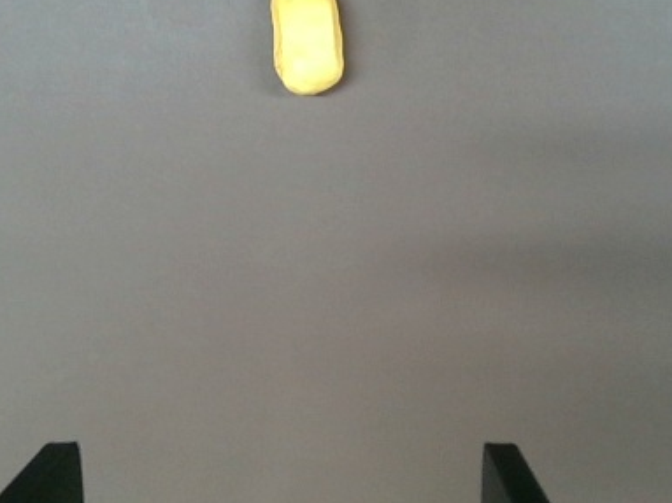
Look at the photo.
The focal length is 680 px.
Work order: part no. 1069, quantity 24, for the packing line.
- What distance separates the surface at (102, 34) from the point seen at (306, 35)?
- 19.3 cm
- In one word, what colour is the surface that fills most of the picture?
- Grey
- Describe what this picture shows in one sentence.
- A smooth, rounded yellow object sits at the top edge of a plain grey surface, with two dark gripper tips showing in the bottom corners.
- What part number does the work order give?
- Part no. 1069
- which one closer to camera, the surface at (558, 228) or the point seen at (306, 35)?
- the point seen at (306, 35)
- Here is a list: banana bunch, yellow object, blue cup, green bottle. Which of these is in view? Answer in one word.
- Yellow
